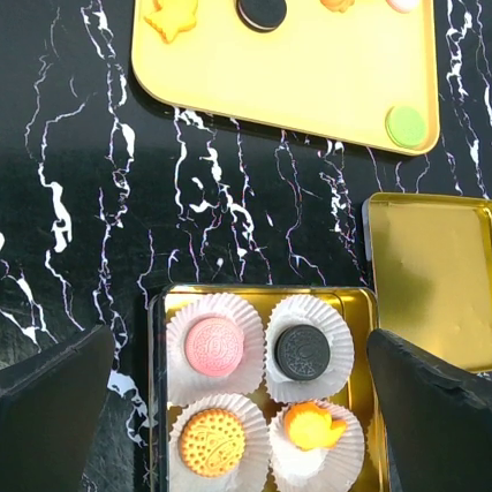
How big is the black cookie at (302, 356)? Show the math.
Physical size ≈ 4.4 cm
Endpoints: (302, 325), (302, 380)
Size in pixels = 380 − 325 = 55 px
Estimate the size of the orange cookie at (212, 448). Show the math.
Physical size ≈ 4.9 cm
Endpoints: (212, 409), (212, 476)
Size in pixels = 476 − 409 = 67 px
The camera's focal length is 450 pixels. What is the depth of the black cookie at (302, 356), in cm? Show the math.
Distance from the camera = focal length × physical size / size in pixels = 450 × 4.4 / 55 = 36.0 cm
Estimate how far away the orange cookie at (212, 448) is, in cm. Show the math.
Distance from the camera = focal length × physical size / size in pixels = 450 × 4.9 / 67 = 32.9 cm
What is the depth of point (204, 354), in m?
0.328
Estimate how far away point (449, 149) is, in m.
0.476
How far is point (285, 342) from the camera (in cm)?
35.9
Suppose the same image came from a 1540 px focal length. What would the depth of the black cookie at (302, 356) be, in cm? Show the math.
Distance from the camera = focal length × physical size / size in pixels = 1540 × 4.4 / 55 = 123.2 cm
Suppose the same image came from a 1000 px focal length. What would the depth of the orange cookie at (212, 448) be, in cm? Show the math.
Distance from the camera = focal length × physical size / size in pixels = 1000 × 4.9 / 67 = 73.1 cm
